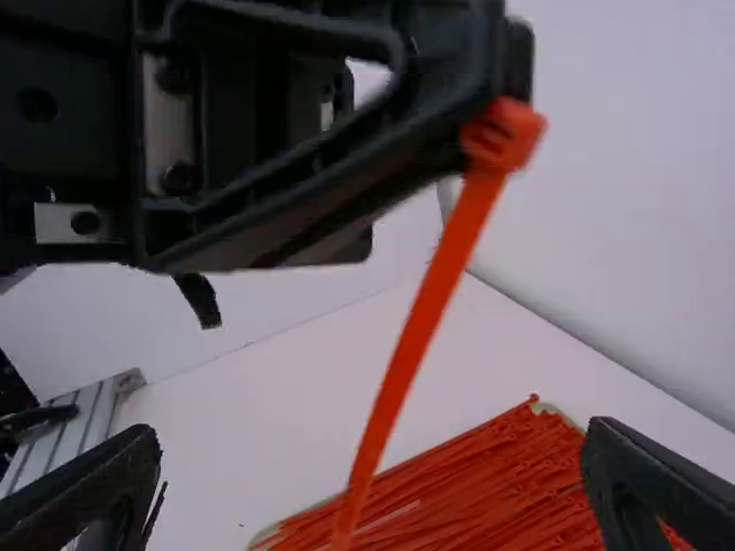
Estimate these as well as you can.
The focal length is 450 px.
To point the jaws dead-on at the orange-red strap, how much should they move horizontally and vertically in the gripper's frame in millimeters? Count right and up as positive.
17, 63
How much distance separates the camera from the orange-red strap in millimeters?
60
